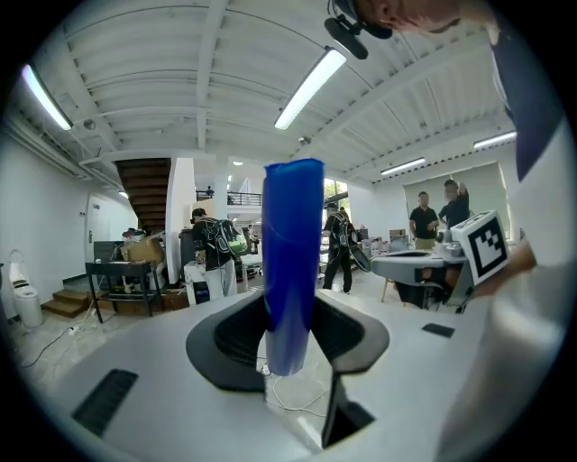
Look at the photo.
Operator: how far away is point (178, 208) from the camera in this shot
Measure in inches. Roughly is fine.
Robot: ~92 in
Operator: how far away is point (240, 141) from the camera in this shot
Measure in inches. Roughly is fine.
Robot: ~88 in
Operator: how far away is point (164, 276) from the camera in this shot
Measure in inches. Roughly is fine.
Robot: ~75 in
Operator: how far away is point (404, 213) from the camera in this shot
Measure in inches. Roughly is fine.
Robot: ~150 in
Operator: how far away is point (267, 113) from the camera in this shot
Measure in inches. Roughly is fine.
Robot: ~65 in
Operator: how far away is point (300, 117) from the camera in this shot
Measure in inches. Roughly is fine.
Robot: ~70 in
